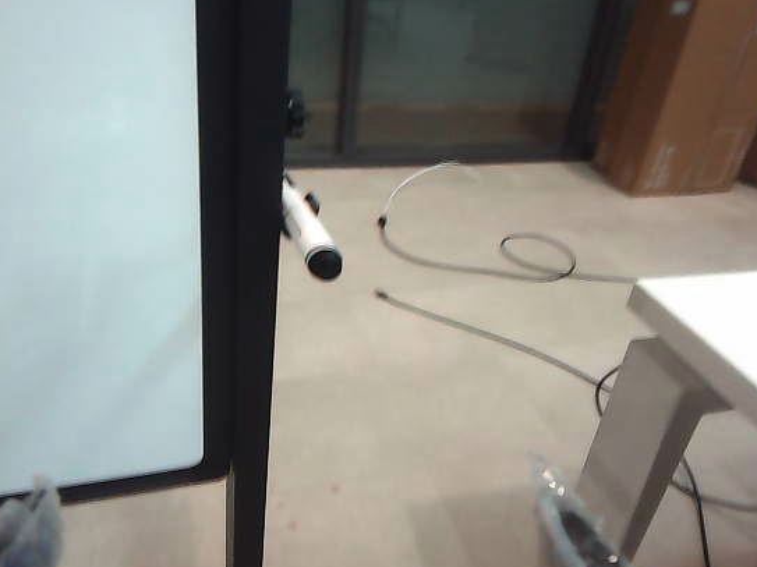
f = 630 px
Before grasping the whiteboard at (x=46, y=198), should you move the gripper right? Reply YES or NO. NO
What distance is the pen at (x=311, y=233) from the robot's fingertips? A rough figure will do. around 19 centimeters
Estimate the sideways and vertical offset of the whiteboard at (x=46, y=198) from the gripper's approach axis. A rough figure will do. left: 13 centimeters and down: 4 centimeters
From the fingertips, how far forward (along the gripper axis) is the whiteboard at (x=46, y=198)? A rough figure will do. around 18 centimeters
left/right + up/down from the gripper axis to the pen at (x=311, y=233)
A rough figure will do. left: 1 centimeter and down: 6 centimeters
